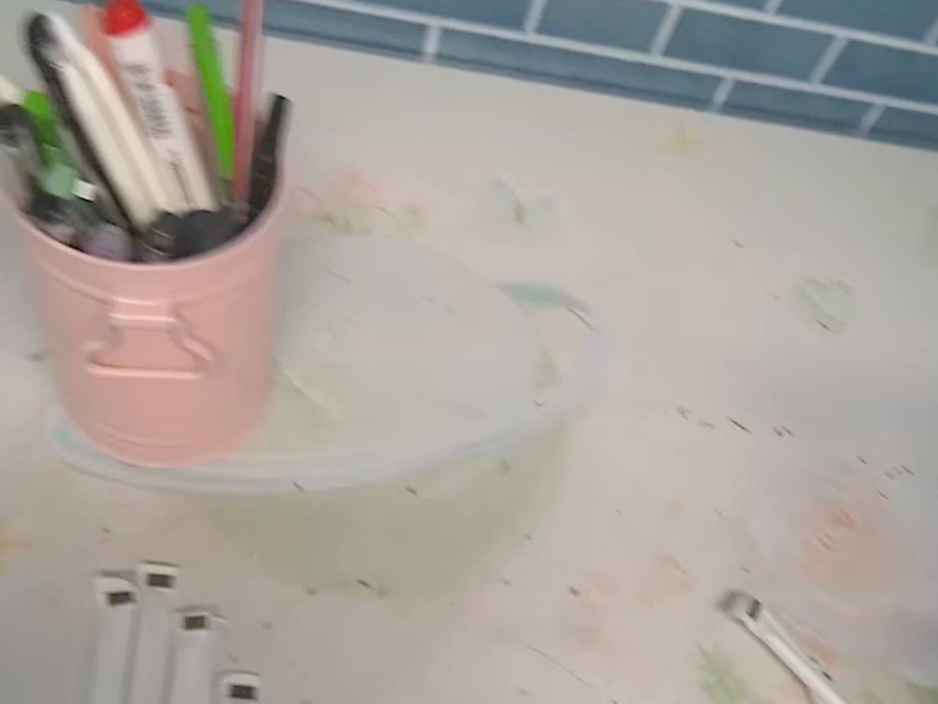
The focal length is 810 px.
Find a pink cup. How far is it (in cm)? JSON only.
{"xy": [161, 333], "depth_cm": 28.6}
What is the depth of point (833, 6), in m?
0.550
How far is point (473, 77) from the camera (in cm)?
52.1
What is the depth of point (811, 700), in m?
0.356
